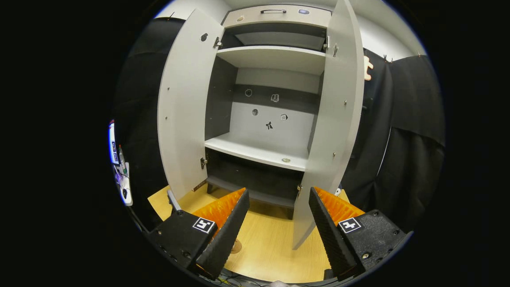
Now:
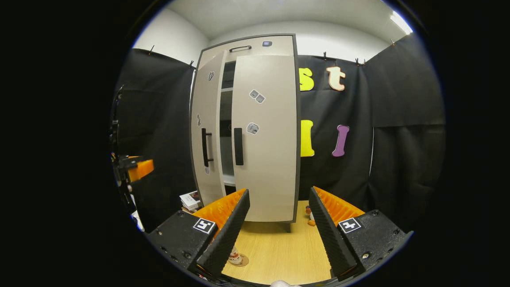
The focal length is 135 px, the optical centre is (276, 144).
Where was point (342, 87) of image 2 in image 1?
[369, 77]
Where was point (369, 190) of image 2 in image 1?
[374, 189]
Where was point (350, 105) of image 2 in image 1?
[373, 97]
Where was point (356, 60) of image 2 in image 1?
[384, 56]
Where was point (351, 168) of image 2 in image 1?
[361, 162]
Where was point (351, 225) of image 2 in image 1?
on the gripper
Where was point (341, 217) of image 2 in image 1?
on the gripper
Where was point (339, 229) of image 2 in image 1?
on the gripper
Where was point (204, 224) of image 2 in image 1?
on the gripper
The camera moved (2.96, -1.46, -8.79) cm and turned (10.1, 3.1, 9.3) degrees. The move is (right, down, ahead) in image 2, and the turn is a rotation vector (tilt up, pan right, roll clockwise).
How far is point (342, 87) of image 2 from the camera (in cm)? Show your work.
Match in image 1: (369, 77)
Lens distortion: too large to triangulate
Depth: about 95.7 cm
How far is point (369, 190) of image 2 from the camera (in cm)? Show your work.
Match in image 1: (374, 189)
Lens distortion: too large to triangulate
Depth: about 97.5 cm
